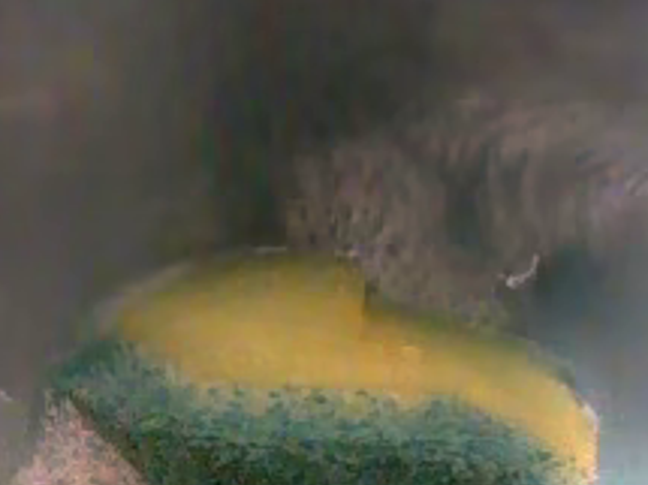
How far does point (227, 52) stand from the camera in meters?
0.09

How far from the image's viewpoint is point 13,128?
0.09 meters

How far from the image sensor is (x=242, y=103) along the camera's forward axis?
9.1cm

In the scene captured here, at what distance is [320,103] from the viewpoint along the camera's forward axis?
0.09 metres

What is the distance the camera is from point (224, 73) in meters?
0.09

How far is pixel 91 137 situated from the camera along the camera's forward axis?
9.2 centimetres

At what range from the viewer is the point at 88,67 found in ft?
0.30

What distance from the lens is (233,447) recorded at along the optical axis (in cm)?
8.0
